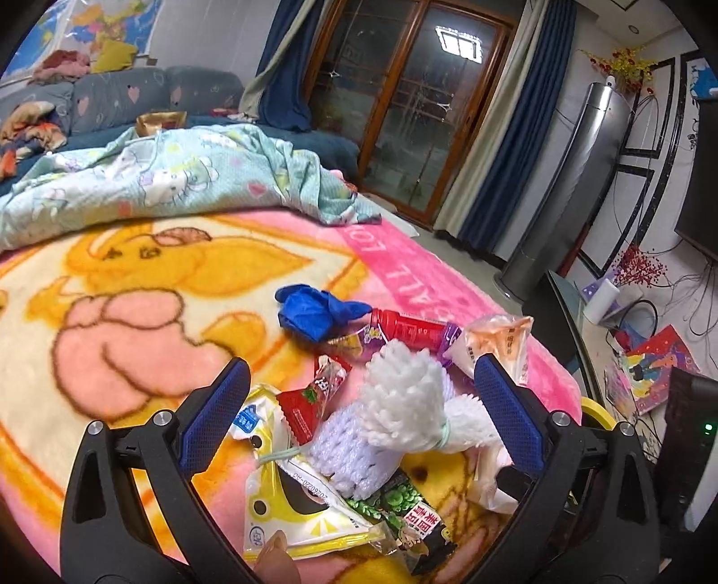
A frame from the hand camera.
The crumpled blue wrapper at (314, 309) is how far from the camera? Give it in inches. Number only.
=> 8.7
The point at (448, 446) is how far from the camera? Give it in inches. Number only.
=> 5.3
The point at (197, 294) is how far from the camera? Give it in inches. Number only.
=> 9.3
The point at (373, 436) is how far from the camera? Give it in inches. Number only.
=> 3.9
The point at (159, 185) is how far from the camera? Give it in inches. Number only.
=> 11.6
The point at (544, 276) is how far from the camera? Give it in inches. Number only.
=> 48.8
